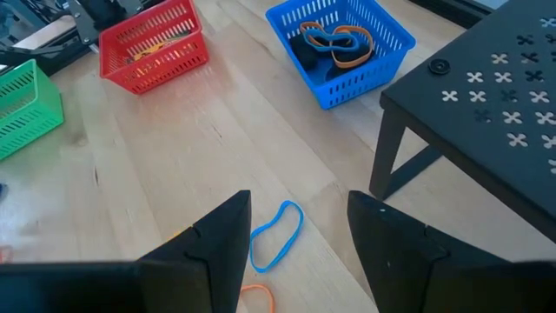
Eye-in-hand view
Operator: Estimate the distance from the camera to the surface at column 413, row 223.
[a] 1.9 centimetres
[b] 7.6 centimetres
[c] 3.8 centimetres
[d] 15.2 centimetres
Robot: b
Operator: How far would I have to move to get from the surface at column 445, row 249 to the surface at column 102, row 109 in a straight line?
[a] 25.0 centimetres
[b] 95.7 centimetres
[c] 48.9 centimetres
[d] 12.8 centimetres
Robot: c
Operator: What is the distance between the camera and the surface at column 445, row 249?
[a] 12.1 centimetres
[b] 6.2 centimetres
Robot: b
